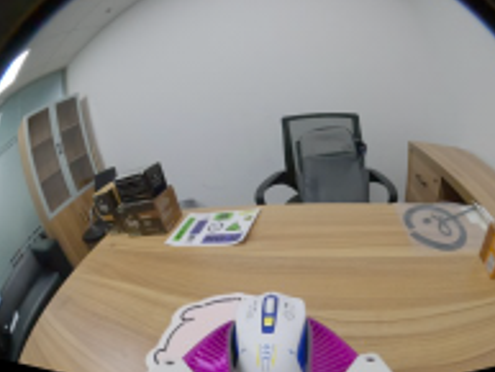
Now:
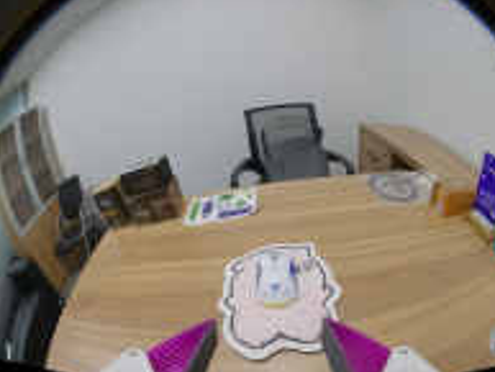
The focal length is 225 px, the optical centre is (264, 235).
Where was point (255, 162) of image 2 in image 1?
[289, 176]
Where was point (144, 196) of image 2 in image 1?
[133, 206]
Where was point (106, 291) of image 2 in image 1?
[79, 298]
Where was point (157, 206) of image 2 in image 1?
[145, 218]
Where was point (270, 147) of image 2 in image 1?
[305, 160]
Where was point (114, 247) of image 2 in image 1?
[103, 254]
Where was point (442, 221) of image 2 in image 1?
[490, 287]
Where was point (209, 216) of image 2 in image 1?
[193, 238]
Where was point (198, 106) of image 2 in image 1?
[238, 110]
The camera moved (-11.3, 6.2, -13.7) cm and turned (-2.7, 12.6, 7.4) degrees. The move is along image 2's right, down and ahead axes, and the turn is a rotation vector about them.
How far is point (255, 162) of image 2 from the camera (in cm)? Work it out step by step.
Same point in image 1: (289, 176)
Lens distortion: small
With the camera's turn undone = (289, 176) rotated by (2.7, -12.6, -7.4) degrees = (231, 165)
Parallax in x = 231 - 255 = -24 px
Pixels from centre = 231 - 264 = -33 px
Depth = (focal length * move right - pixels from centre * move ahead) / parallax = (225 * (-11.3) - (-33) * (-13.7)) / (-24) = (-2542.5 - 452.1) / (-24) = -2994.6 / (-24) = 124.8 cm
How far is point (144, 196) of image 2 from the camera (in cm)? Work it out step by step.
Same point in image 1: (133, 206)
Lens distortion: too large to triangulate
Estimated depth ≈ 54.6 cm
